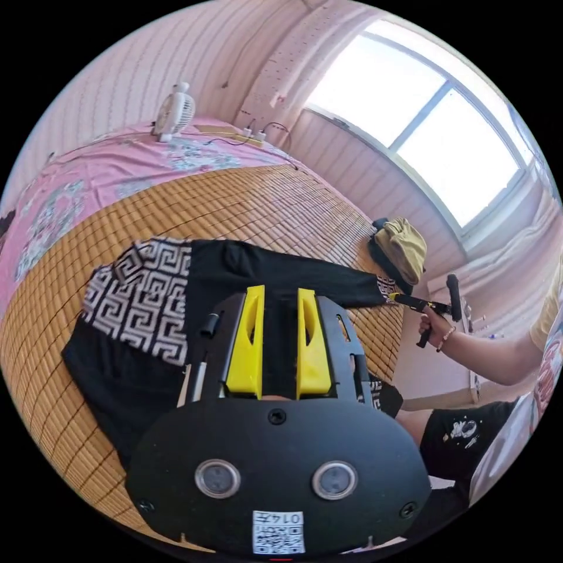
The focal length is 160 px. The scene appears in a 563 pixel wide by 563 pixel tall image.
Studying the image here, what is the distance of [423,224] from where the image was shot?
3.507ft

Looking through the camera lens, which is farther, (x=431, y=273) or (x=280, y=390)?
(x=431, y=273)

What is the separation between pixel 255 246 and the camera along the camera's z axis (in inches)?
13.81

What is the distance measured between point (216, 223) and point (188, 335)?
0.828 feet

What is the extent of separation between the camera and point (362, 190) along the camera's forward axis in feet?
3.898

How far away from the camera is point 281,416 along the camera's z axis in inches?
1.85

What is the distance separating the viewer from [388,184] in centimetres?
105.3

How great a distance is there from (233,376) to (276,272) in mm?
283

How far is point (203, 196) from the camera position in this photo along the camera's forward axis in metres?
0.372

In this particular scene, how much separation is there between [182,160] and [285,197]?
0.418 metres

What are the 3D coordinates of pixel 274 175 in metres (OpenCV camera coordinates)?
(-0.041, -0.474, 0.602)

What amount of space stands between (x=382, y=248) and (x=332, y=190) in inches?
19.19

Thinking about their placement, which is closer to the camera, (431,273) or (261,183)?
(261,183)

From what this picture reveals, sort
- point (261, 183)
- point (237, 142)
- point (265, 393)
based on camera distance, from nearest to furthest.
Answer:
point (265, 393) < point (261, 183) < point (237, 142)

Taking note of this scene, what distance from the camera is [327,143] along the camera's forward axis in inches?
41.92

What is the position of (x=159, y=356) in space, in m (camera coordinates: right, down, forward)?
(-0.174, 0.097, 0.178)

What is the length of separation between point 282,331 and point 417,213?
1562 millimetres

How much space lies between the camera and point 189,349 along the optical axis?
0.668 ft

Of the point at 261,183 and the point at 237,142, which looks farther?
the point at 237,142

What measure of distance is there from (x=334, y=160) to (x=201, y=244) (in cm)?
144.6

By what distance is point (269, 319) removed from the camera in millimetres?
275

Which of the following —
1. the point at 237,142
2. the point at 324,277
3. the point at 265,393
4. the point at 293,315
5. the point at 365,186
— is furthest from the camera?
the point at 365,186

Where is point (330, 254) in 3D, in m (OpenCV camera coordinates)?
(0.133, -0.093, 0.455)
